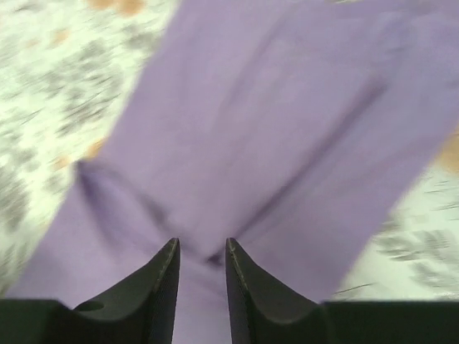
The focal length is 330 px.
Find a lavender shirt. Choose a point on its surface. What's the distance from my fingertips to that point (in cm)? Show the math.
Where the fingertips would meet: at (201, 245), depth ≈ 14.9 cm
Lavender shirt: at (281, 120), depth ≈ 25.9 cm
Ahead = object depth - fingertip depth = 25.9 - 14.9 = 11.0 cm
Right of the fingertips ≈ 6.2 cm
Down from the fingertips ≈ -8.5 cm
Total distance = √(ahead² + right² + down²) = √(11.0² + 6.2² + (-8.5)²) = 15.2 cm
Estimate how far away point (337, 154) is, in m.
0.242
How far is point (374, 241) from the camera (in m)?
0.227
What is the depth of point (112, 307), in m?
0.072
